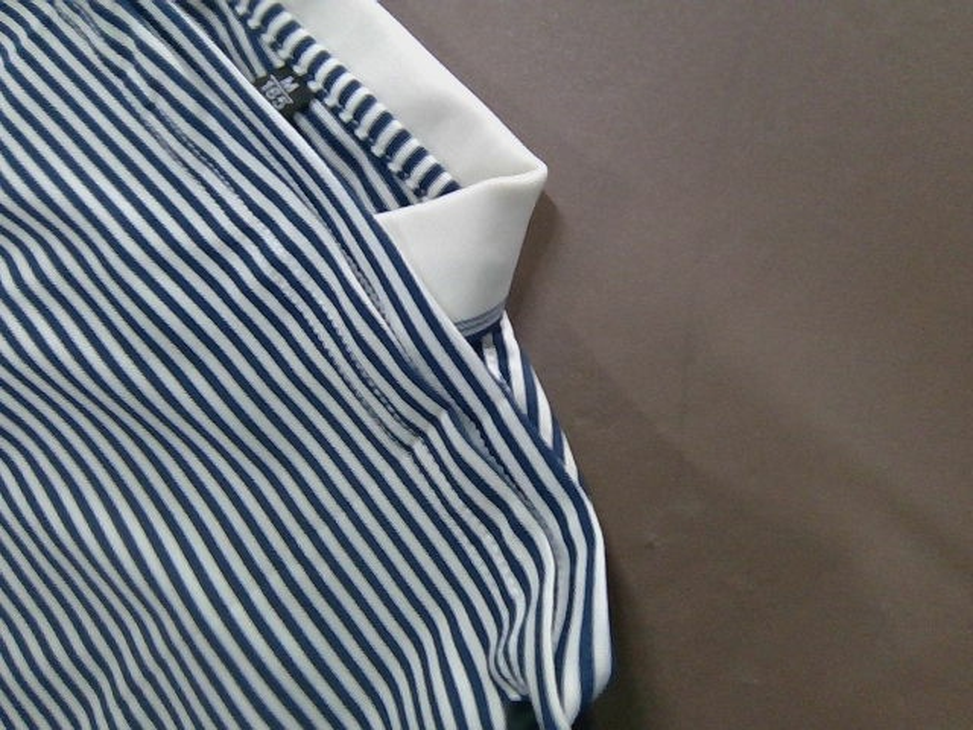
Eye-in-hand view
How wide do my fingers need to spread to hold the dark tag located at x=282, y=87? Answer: 12 mm
